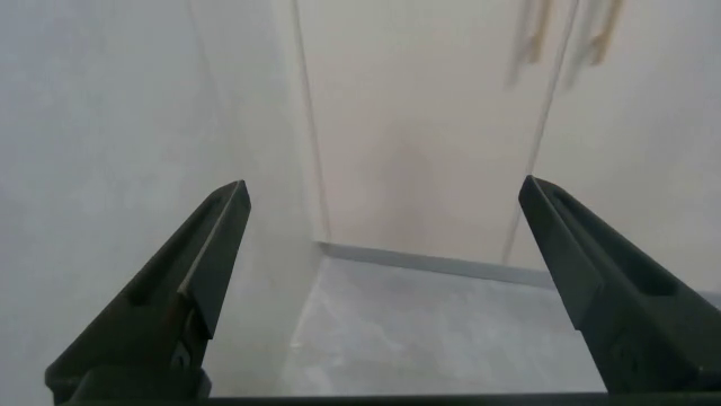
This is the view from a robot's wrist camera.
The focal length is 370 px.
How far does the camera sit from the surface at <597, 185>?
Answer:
25.8 in
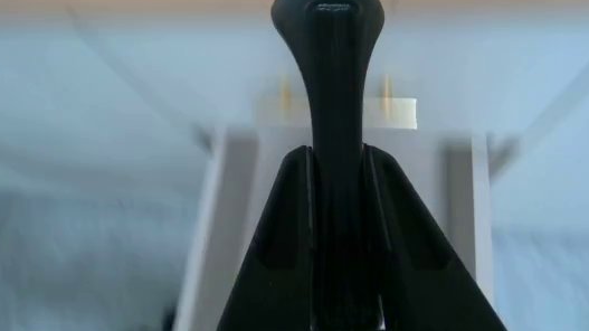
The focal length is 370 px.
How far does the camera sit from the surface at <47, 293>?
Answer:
42.7 in
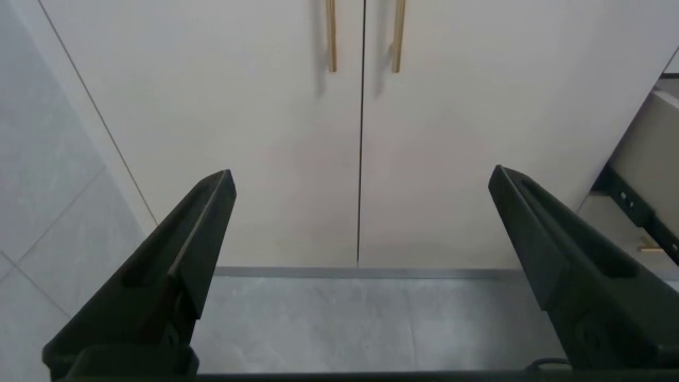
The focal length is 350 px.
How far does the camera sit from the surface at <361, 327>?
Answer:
31.6 in
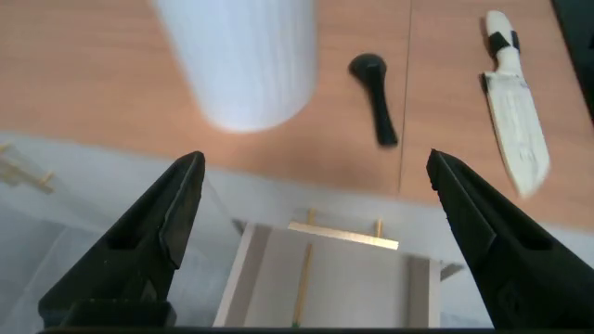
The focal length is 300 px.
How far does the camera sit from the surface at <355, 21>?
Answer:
18.3 in
